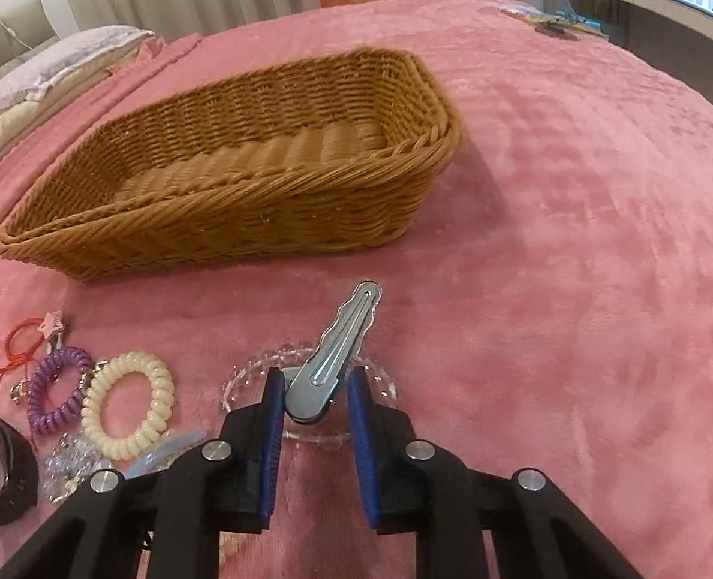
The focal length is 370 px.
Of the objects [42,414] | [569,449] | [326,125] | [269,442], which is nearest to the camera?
[269,442]

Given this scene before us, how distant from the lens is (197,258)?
19.0 cm

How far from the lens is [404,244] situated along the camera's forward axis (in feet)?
0.61

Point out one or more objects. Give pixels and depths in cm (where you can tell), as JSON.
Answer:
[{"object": "pink blanket", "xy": [590, 292], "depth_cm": 14.8}, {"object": "metal hair clip", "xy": [333, 355], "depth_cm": 12.4}, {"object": "clear bead bracelet", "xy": [255, 376]}]

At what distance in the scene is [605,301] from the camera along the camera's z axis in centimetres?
14.3

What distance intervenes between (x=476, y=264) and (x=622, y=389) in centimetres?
9.0

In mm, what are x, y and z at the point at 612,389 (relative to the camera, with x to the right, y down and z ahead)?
(103, 39, 117)

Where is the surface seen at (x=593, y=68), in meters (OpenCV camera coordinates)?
(0.344, -0.307, 0.370)

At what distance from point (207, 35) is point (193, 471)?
6.993ft

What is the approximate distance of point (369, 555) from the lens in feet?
0.31

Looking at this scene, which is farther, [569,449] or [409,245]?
[409,245]

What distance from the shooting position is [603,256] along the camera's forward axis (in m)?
0.16

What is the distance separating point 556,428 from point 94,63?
1.28m

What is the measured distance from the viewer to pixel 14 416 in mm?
138

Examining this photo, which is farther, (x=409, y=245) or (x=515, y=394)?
(x=409, y=245)

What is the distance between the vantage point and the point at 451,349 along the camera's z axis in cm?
14.3

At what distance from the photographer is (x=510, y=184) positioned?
0.675ft

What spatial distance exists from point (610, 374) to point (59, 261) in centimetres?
29.3
